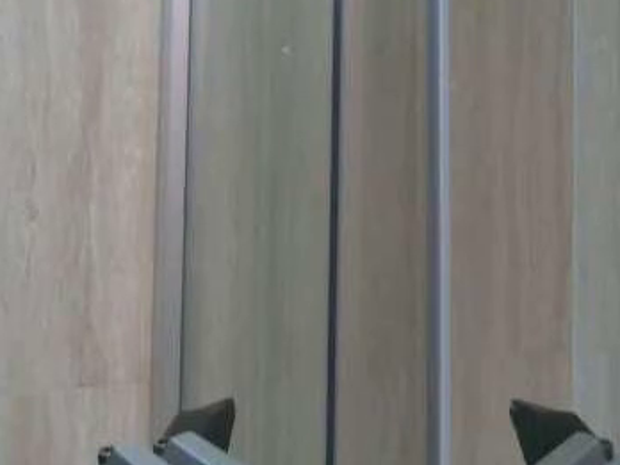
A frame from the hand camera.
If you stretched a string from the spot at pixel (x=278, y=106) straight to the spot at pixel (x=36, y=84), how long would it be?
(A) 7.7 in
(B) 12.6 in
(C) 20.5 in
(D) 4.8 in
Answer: (B)
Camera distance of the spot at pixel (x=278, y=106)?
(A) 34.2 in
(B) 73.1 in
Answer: (A)
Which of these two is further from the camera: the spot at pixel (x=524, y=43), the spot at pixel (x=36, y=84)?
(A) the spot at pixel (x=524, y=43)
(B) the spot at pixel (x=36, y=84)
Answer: (A)
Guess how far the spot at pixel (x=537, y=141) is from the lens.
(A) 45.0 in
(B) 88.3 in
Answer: (A)
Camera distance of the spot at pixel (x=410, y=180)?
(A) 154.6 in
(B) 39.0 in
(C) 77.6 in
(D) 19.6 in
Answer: (B)
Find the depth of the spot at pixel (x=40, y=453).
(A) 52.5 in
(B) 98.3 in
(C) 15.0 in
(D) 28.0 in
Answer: (D)
